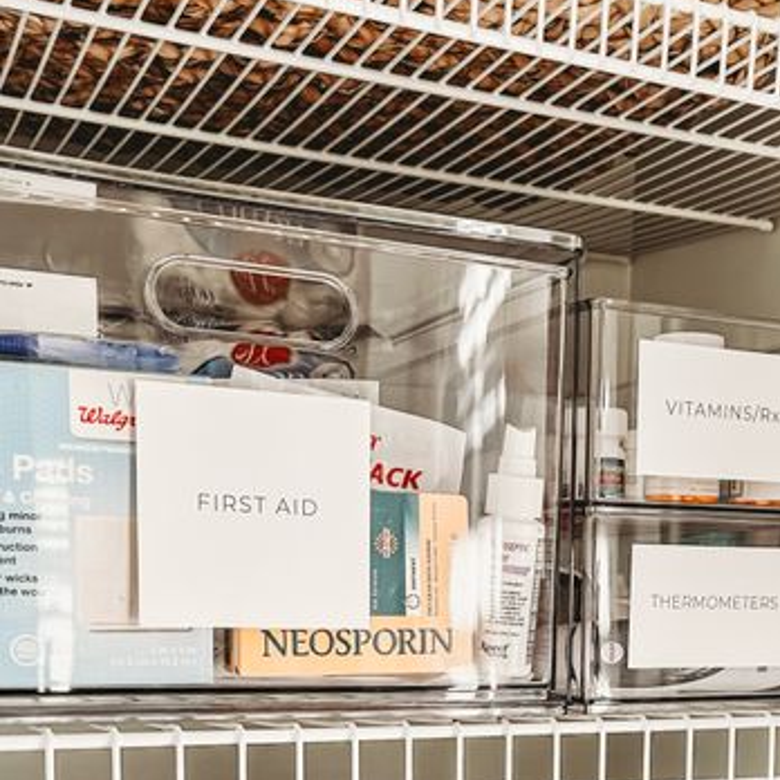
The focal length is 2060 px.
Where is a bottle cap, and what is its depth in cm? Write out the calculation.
Pixel: (516, 478)
Edges: (512, 518), (518, 426)
Size in the image = √((518 − 512)² + (518 − 426)²) = 92 px
Actual size ≈ 5.1 cm
Distance = focal length × actual size ÷ size in the image = 2060 × 5.1 ÷ 92 = 114.2 cm
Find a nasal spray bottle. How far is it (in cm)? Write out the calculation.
Pixel: (512, 561)
Edges: (505, 682), (518, 426)
Size in the image = √((518 − 505)² + (682 − 426)²) = 256 px
Actual size ≈ 14.2 cm
Distance = focal length × actual size ÷ size in the image = 2060 × 14.2 ÷ 256 = 114.3 cm
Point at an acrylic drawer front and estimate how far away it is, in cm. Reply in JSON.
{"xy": [704, 409], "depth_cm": 119.0}
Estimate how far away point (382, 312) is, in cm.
112.8
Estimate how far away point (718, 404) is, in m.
1.194
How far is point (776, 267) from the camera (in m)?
1.541
